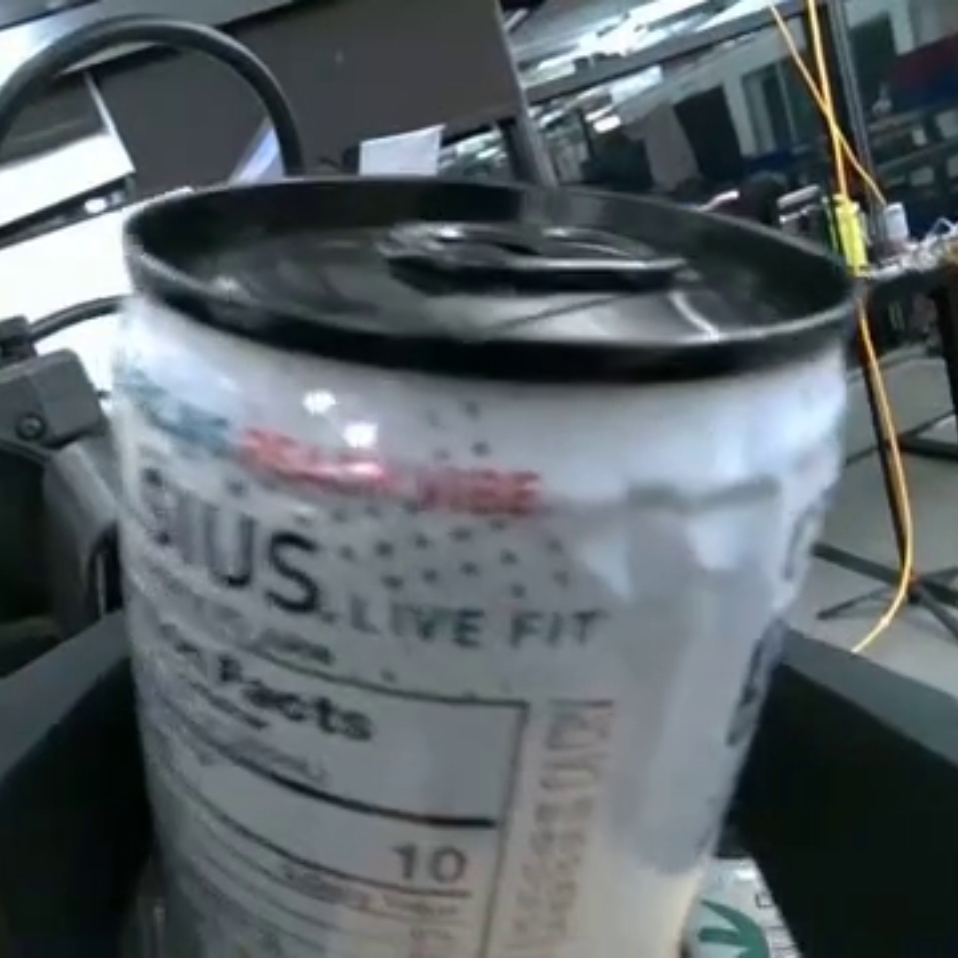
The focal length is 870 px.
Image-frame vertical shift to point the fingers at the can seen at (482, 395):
up
